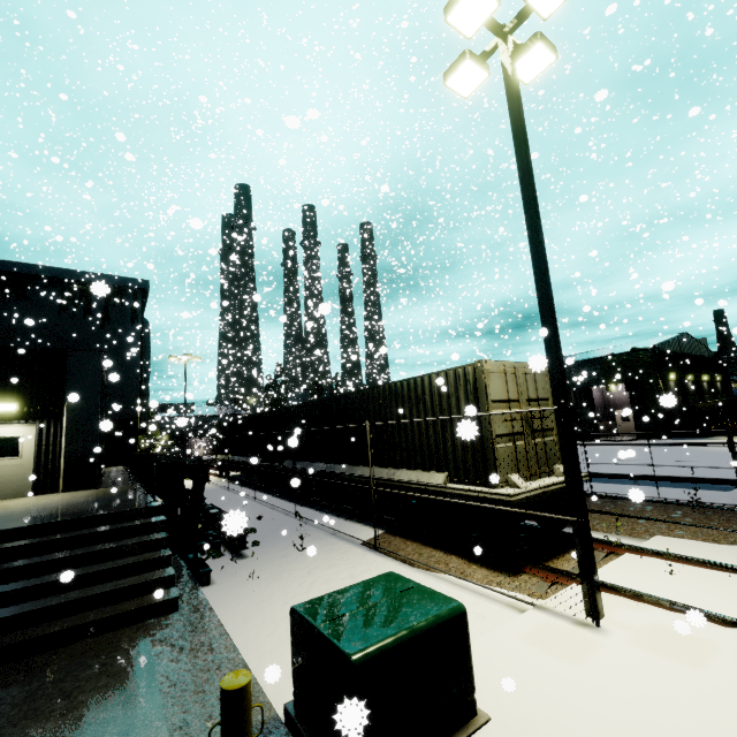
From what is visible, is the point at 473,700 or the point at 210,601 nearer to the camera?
the point at 473,700

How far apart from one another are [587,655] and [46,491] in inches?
622

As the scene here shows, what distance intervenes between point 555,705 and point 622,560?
15.0ft

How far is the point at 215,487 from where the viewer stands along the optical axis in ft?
76.8

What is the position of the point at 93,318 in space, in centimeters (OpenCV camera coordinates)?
(-2058, -375, 2761)

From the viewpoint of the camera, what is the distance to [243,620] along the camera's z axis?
6176mm

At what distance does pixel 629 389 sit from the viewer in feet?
109

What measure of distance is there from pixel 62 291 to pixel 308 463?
2503 centimetres

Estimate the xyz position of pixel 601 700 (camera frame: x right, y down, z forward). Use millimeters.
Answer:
(2331, 3321, 3684)

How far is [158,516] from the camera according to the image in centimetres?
866

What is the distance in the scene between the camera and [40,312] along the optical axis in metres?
25.9

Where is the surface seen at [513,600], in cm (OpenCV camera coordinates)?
(241, 387, 614)

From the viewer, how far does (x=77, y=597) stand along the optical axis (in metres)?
6.23

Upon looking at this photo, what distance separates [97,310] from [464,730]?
3336 cm

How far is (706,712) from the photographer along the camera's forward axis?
3459mm

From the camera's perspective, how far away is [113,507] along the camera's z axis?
8859 millimetres

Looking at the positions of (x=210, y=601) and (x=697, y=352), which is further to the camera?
(x=697, y=352)

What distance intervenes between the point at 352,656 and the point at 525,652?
9.19 feet

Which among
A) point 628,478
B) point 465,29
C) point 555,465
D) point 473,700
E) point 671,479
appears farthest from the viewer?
point 628,478

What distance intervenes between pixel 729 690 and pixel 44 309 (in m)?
35.5

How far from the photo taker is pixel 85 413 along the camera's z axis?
523 inches

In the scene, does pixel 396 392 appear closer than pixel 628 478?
Yes

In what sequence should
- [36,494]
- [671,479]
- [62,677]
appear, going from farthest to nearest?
1. [671,479]
2. [36,494]
3. [62,677]
